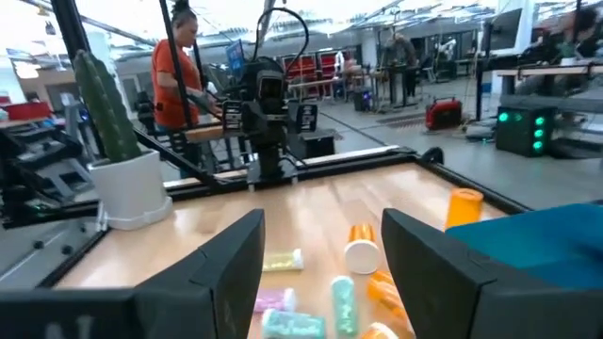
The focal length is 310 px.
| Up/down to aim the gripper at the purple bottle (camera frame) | down |
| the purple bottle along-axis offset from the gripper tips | 7.5 in |
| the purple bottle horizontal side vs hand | left |
